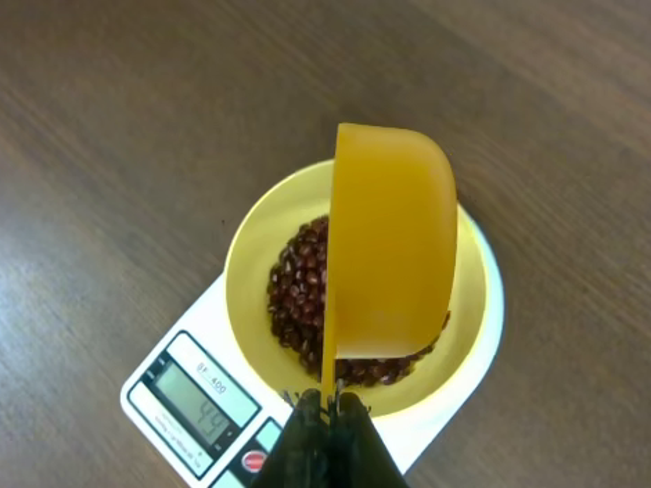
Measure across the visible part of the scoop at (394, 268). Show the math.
True span ≈ 3.1 cm
Edges: (328, 264), (454, 272)
Apparent span = sqrt((454 - 328)^2 + (272 - 264)^2) = 126 px
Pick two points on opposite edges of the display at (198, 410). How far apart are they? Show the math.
True span ≈ 4.9 cm
Edges: (164, 372), (219, 433)
Apparent span = sqrt((219 - 164)^2 + (433 - 372)^2) = 82 px
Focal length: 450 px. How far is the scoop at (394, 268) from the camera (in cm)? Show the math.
Depth = focal length * true span / apparent span = 450 * 3.1 / 126 = 11.1 cm
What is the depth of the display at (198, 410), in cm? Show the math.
Depth = focal length * true span / apparent span = 450 * 4.9 / 82 = 26.9 cm
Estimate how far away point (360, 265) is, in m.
0.103
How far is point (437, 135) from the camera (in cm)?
30.9
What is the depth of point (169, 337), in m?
0.271
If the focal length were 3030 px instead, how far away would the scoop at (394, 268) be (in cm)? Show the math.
Depth = focal length * true span / apparent span = 3030 * 3.1 / 126 = 74.5 cm
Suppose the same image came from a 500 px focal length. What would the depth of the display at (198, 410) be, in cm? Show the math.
Depth = focal length * true span / apparent span = 500 * 4.9 / 82 = 29.9 cm
